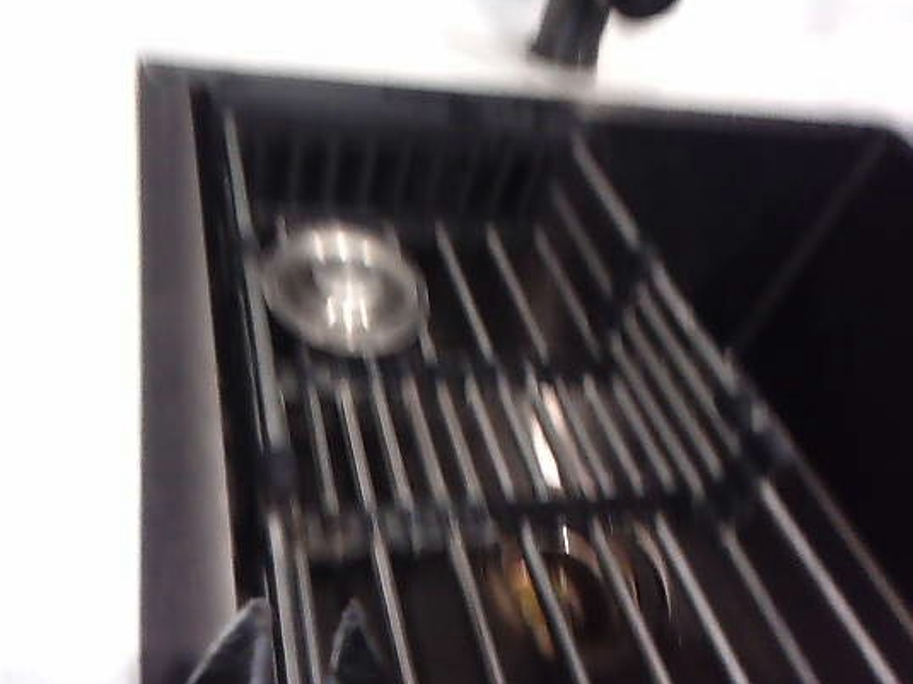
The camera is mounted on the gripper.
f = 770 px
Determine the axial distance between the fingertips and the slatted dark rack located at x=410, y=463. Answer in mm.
205
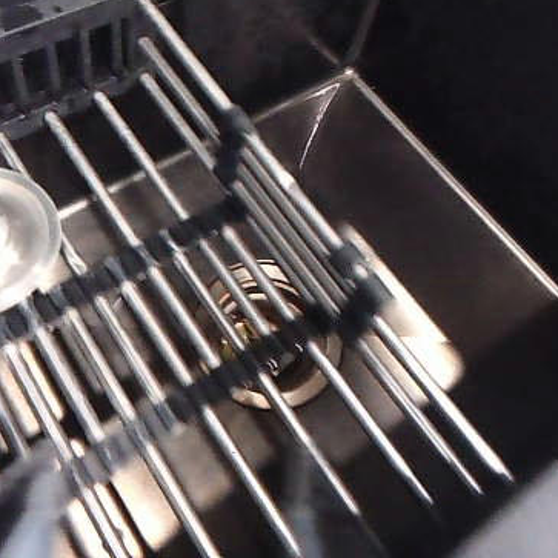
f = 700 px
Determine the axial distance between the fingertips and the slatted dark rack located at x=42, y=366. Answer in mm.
194
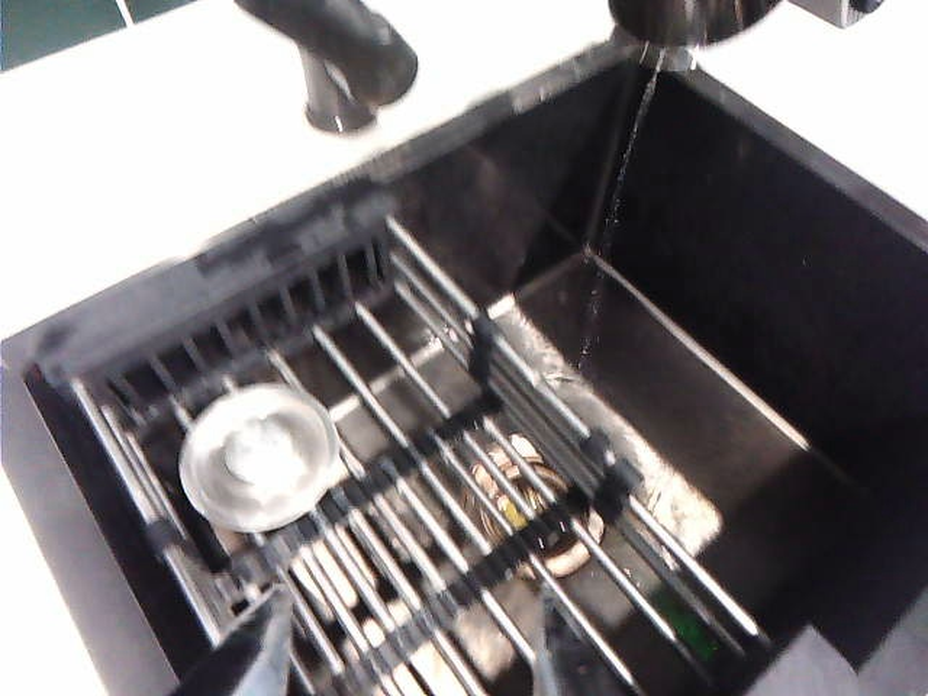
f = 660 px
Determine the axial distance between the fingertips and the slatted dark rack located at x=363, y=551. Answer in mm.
201
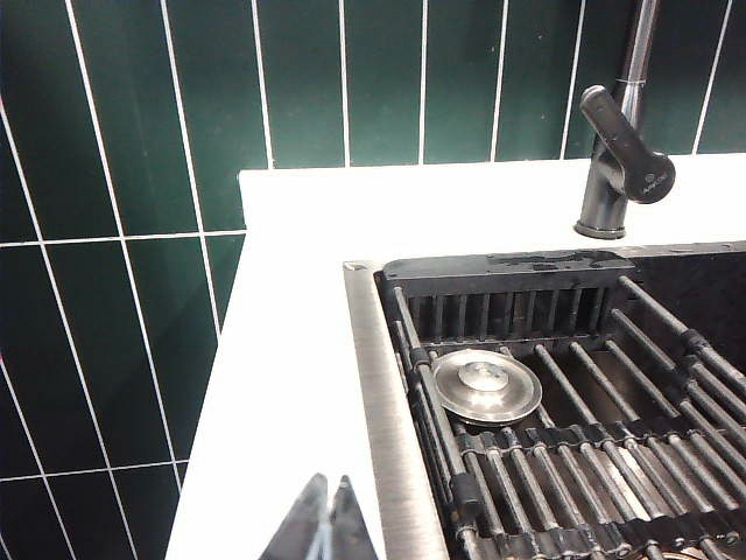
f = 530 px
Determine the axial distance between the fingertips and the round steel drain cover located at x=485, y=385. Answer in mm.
239
